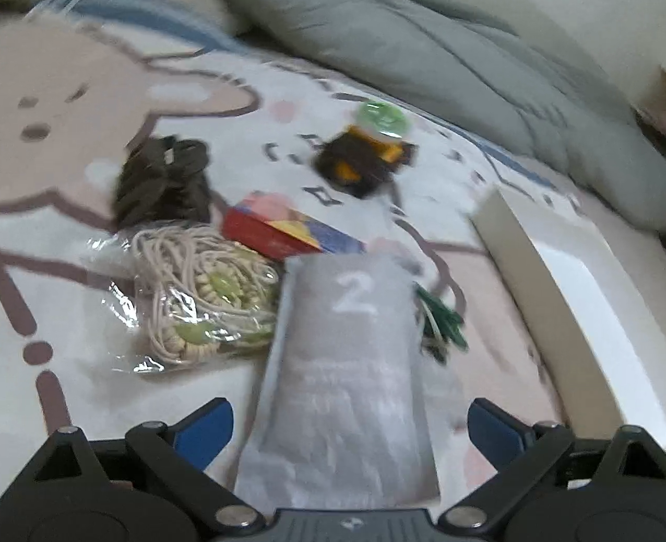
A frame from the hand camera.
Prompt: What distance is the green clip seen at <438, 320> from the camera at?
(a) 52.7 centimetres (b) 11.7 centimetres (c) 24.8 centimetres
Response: c

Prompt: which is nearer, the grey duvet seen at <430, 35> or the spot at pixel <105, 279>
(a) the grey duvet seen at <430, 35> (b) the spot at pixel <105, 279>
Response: b

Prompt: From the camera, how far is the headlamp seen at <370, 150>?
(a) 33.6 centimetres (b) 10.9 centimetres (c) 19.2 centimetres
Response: a

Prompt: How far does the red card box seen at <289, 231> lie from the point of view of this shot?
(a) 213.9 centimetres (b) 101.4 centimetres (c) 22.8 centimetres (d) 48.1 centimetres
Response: c

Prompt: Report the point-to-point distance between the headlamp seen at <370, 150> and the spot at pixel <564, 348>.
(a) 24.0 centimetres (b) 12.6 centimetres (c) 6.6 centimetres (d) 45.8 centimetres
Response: a

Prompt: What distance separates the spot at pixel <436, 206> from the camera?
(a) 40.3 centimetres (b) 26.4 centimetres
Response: a

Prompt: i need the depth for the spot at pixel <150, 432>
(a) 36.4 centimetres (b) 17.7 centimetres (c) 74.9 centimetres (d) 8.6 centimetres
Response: d

